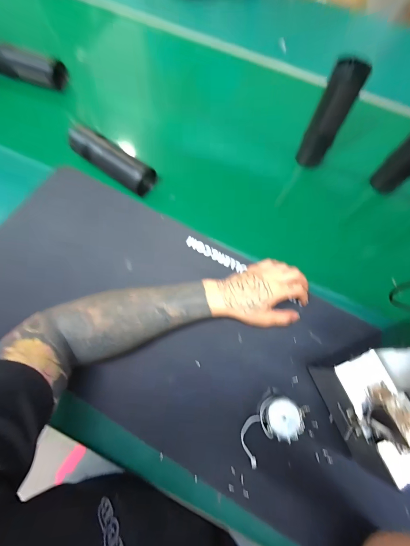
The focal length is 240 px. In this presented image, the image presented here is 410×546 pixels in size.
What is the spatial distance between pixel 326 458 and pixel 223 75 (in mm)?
1192

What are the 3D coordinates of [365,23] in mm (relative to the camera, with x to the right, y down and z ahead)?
(524, -814, 795)

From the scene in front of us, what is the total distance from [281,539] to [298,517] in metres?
0.03

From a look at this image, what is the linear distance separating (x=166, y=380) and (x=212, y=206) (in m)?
1.06

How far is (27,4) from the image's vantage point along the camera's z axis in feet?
3.74

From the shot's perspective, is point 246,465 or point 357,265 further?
point 357,265

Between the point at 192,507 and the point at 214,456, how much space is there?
2.43 inches

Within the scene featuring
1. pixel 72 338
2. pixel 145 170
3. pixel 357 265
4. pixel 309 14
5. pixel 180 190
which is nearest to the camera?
pixel 72 338

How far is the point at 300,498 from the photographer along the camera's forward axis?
30.7cm

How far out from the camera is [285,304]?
39.3 centimetres

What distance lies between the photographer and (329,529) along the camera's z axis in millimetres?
297

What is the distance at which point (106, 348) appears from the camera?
0.997 feet

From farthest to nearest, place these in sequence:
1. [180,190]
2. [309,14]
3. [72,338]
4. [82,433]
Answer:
[180,190]
[309,14]
[82,433]
[72,338]

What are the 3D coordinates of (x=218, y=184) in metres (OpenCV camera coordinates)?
(0.066, -0.439, 1.212)

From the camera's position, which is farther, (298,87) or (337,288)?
(298,87)

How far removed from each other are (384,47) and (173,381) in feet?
4.15

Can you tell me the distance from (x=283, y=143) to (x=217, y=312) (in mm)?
937

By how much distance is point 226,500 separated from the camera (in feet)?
1.00

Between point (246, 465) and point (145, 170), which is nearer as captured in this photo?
point (246, 465)

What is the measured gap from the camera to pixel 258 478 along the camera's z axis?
0.31 meters

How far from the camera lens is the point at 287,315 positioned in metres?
0.36

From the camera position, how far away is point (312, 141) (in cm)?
46.2

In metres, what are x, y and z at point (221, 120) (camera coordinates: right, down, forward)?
(0.071, -0.656, 1.046)
